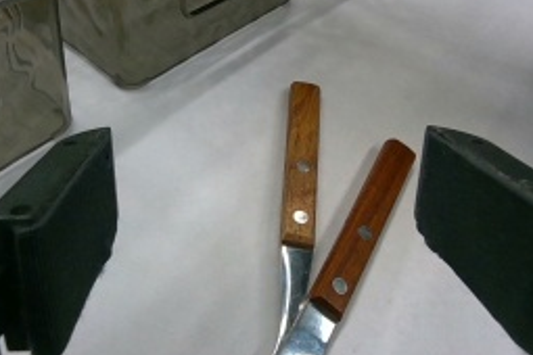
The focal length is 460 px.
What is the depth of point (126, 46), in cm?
21.3
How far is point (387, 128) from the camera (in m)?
0.243
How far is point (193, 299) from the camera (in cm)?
16.3
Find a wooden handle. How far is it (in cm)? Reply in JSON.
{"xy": [348, 262], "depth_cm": 17.0}
